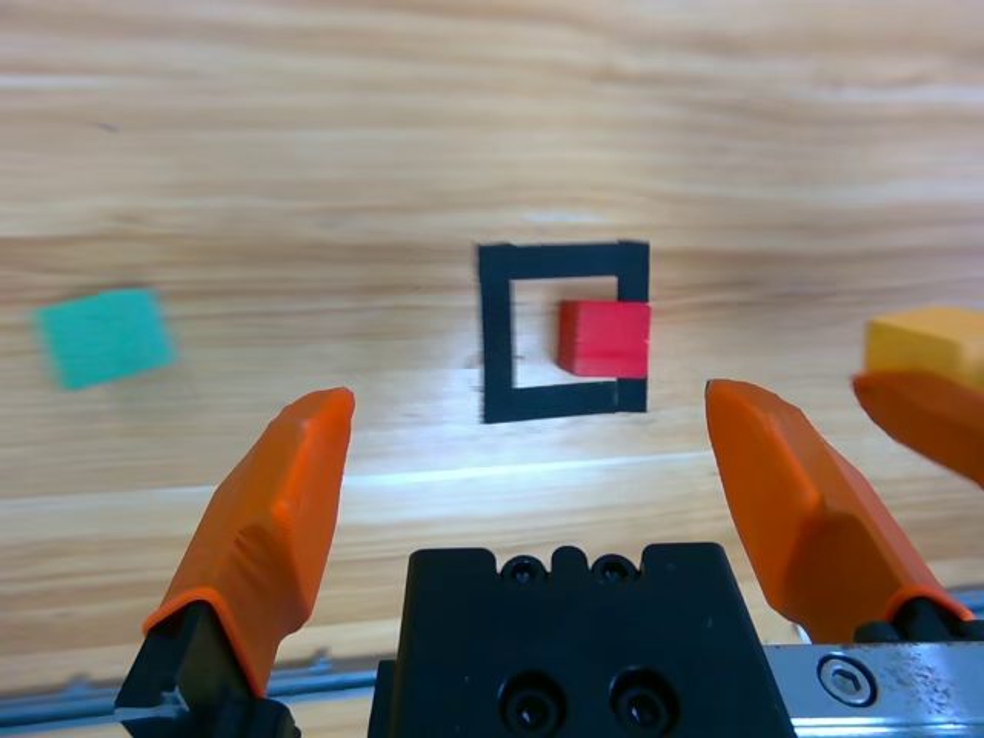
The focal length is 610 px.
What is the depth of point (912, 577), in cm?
8.2
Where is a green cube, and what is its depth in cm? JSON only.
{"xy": [108, 337], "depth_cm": 28.3}
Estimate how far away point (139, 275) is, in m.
0.318
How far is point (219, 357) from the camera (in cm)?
33.0
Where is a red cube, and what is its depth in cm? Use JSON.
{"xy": [603, 334], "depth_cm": 31.6}
